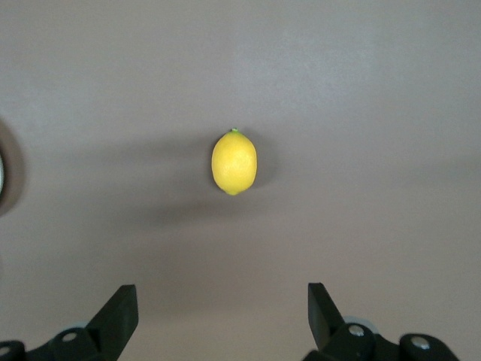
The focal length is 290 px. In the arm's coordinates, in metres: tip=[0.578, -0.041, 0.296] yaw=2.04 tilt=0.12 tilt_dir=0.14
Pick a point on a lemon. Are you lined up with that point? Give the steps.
Lemon: pixel (234, 156)
Going straight down, the gripper lands at: (239, 184)
Gap right in the image ≈ -0.006 m
Gap up in the image ≈ 0.040 m
Image right, in the arm's axes = (cos(yaw), sin(yaw)) = (cos(2.04), sin(2.04)) = (-0.452, 0.892)
Image up, in the arm's axes = (-sin(yaw), cos(yaw)) = (-0.892, -0.452)
Move = gap right × image right + gap up × image up = -0.006 × (-0.452, 0.892) + 0.040 × (-0.892, -0.452) = (-0.033, -0.023) m
Goal = tip + move = (0.578, -0.041) + (-0.033, -0.023) = (0.545, -0.064) m
Length of the move = √((-0.033)² + (-0.023)²) = 0.040 m
Lined up (within 0.02 m)? 0.040 ≥ 0.02, so no
